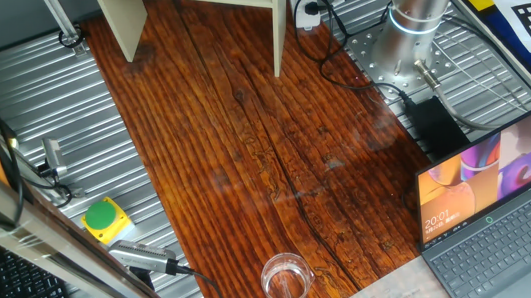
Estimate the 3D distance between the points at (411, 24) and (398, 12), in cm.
4.1
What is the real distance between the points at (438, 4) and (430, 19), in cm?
4.5
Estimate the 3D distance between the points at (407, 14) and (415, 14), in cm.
1.9
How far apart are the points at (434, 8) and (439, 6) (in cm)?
1.2
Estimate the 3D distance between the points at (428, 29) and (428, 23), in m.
0.024
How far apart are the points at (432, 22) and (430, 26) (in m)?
0.013
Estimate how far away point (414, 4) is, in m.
1.010
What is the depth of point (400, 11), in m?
1.054
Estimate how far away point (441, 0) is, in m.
0.998
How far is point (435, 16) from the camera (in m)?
1.043
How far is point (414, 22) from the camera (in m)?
1.053
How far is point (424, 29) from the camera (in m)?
1.072
